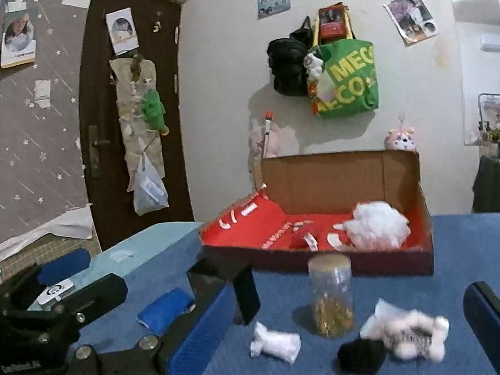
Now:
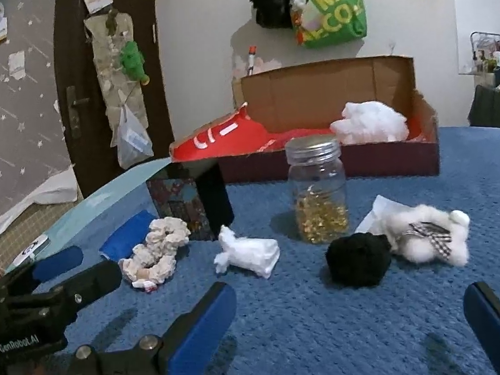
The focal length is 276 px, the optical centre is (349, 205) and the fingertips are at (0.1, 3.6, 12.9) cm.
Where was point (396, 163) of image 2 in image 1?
[396, 267]
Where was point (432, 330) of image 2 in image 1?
out of view
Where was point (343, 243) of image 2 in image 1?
[350, 346]
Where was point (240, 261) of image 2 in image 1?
[272, 351]
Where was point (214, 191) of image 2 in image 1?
[244, 285]
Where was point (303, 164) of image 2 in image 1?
[323, 284]
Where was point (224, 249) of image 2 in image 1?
[257, 339]
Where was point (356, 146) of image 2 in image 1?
[364, 253]
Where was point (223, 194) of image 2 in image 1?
[253, 289]
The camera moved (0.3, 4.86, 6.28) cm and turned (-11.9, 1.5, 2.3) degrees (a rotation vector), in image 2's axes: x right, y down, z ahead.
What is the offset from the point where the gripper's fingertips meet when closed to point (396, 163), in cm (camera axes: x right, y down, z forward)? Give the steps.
Same point in image 1: (396, 267)
Lens distortion: small
With the camera's turn undone = (396, 267) rotated by (11.9, -1.5, -2.3) degrees = (389, 207)
Shift in y = 207 - 163 = 44 px
Pixels from centre = 207 - 205 = 2 px
Depth = (focal length * move down - pixels from centre * move ahead) / shift = (276 * 4.86 - 2 * 6.28) / 44 = (1341.36 - 12.56) / 44 = 1328.8 / 44 = 30.2 cm
Right of the camera = (x - centre x) * depth / focal length = (396 - 349) * 30.2 / 276 = 5.1 cm
Down from the camera = (y - centre y) * depth / focal length = (163 - 205) * 30.2 / 276 = -4.6 cm
Offset = (right, down, depth) - fingertips = (5.1, -4.6, 30.2) - (0.1, 3.6, 12.9) = (5.0, -8.2, 17.3) cm
Would the fingertips close on that exact spot? no
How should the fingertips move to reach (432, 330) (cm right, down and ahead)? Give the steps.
Same point in image 1: out of view, so can't triangulate
Estimated depth ~ 13.0 cm
Right of the camera ~ 4.4 cm
Down from the camera ~ 6.6 cm
Offset = (right, down, depth) - fingertips = (4.4, 6.6, 13.0) - (0.1, 3.6, 12.9) = (4.3, 3.0, 0.1) cm
Would the fingertips close on that exact spot? no
